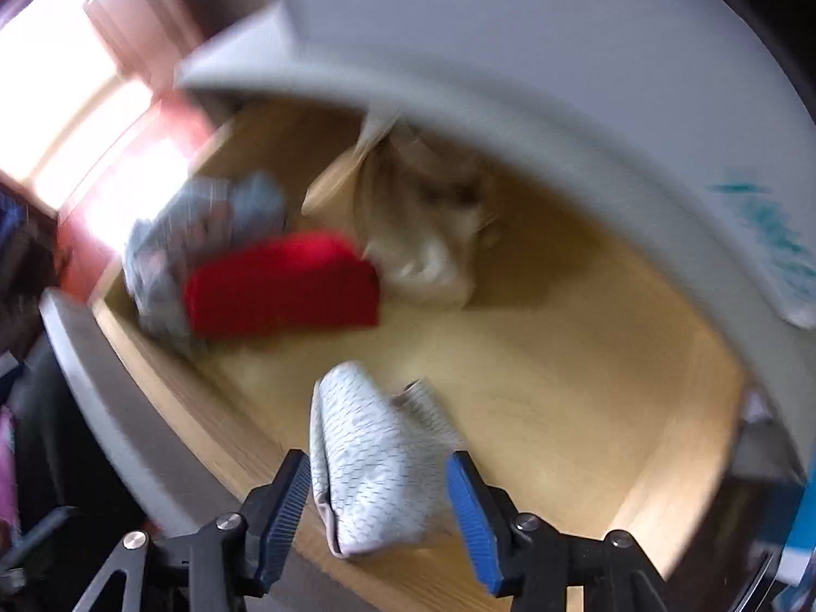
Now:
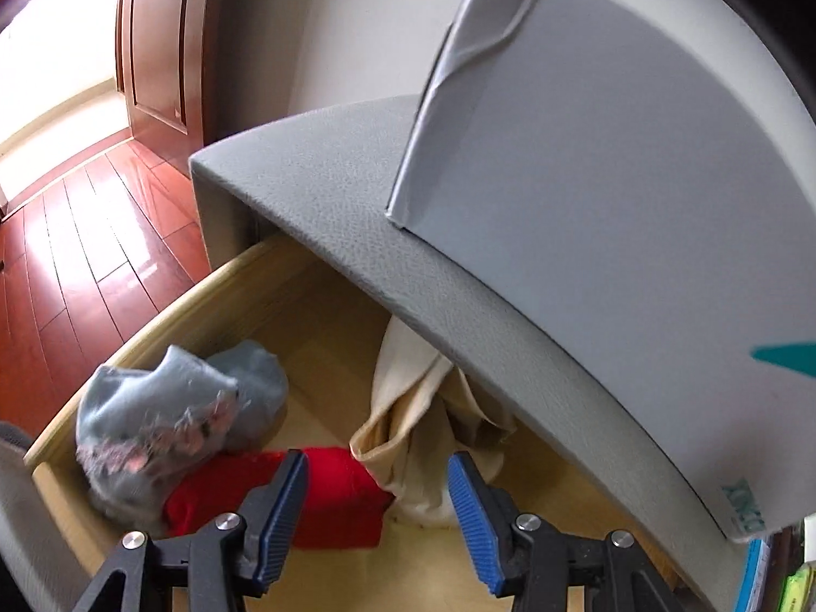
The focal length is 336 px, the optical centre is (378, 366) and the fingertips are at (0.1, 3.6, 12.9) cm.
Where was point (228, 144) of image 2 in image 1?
[198, 56]
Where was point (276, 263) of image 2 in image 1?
[268, 122]
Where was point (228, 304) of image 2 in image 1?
[235, 160]
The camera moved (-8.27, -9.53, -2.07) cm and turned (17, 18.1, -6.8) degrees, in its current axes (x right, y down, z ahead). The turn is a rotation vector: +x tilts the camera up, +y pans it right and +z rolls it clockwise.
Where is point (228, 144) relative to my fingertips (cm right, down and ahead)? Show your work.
Match in image 1: (198, 56)
Lens distortion: too large to triangulate
Depth by eye ≈ 13.9 cm
Right of the camera ≈ -8.1 cm
Down from the camera ≈ -12.0 cm
Offset = (right, down, depth) - fingertips = (-8.1, -12.0, 13.9) - (0.1, 3.6, 12.9) = (-8.2, -15.6, 1.0) cm
Between the fingers? no
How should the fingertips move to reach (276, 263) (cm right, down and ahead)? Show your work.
Match in image 1: (268, 122)
Lens distortion: too large to triangulate
Depth by eye ≈ 22.6 cm
Right of the camera ≈ -7.3 cm
Down from the camera ≈ -7.4 cm
Offset = (right, down, depth) - fingertips = (-7.3, -7.4, 22.6) - (0.1, 3.6, 12.9) = (-7.4, -11.0, 9.7) cm
Between the fingers? no
